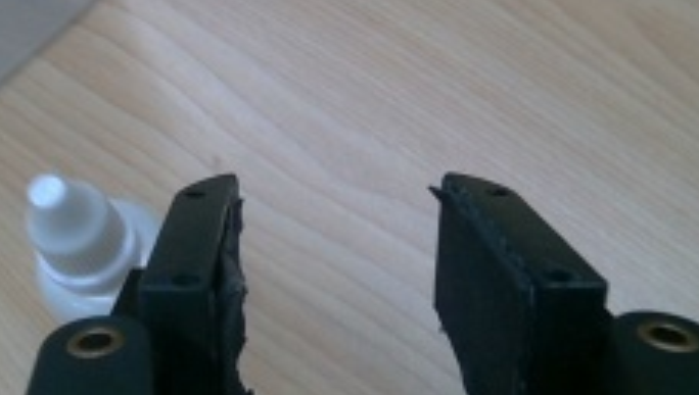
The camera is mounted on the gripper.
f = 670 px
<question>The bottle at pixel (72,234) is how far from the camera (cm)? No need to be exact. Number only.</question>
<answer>12</answer>
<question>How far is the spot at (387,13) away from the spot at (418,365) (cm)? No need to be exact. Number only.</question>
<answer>12</answer>
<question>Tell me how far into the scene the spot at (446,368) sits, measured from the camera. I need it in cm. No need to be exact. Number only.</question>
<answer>19</answer>
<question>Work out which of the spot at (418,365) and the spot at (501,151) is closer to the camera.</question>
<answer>spot at (418,365)</answer>
